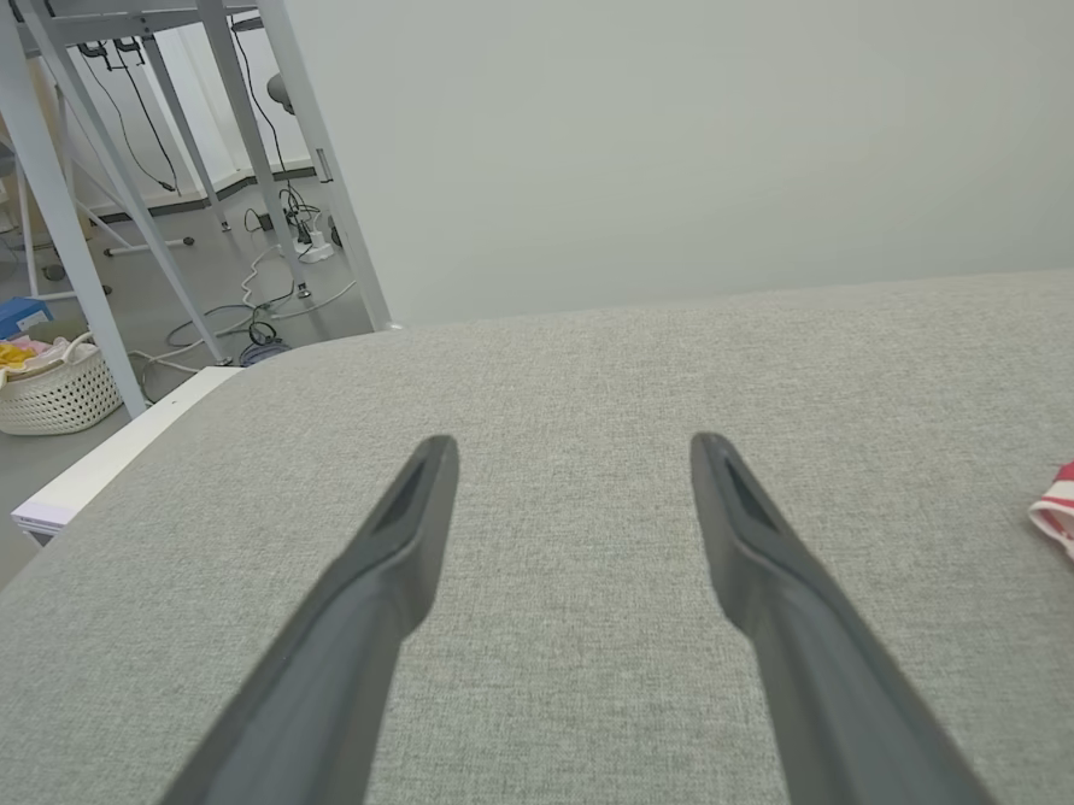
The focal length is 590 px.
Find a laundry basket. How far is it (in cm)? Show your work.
Location: (53, 401)
Endpoints: (33, 373), (65, 433)
Size in pixels = sqrt((65 - 33)^2 + (433 - 373)^2) = 68 px
Real size: about 13.1 cm
Distance from the camera = focal length * real size / size in pixels = 590 * 13.1 / 68 = 113.7 cm
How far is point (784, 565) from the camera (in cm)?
7.6
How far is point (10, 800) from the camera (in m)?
0.196
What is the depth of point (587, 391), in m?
0.329
